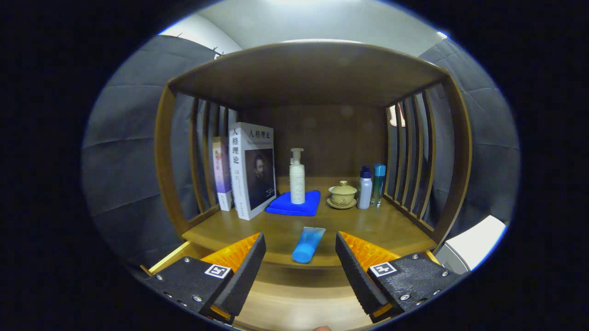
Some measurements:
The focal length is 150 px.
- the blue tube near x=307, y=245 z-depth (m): 0.21
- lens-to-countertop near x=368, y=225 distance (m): 0.30
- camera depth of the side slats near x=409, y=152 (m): 0.31
